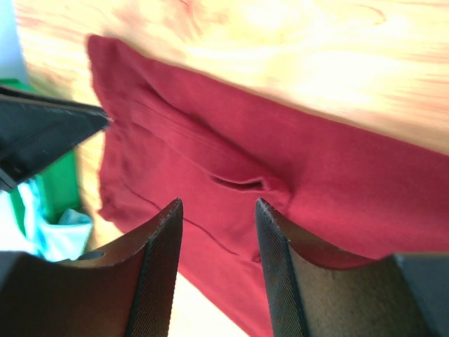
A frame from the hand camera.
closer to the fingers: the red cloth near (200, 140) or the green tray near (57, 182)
red cloth
